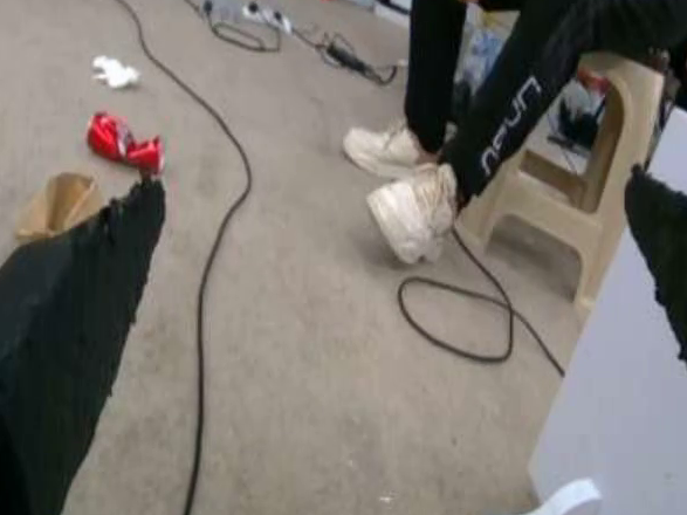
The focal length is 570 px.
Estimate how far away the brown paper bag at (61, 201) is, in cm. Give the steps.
Physical size ≈ 11.6 cm
Edge pixels: (16, 224), (98, 184)
Size in the image = √((98 − 16)² + (224 − 184)²) = 91 px
Distance = focal length × physical size / size in the image = 570 × 11.6 / 91 = 72.7 cm
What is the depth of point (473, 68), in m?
2.62
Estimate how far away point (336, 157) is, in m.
1.48
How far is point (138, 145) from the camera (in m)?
1.04
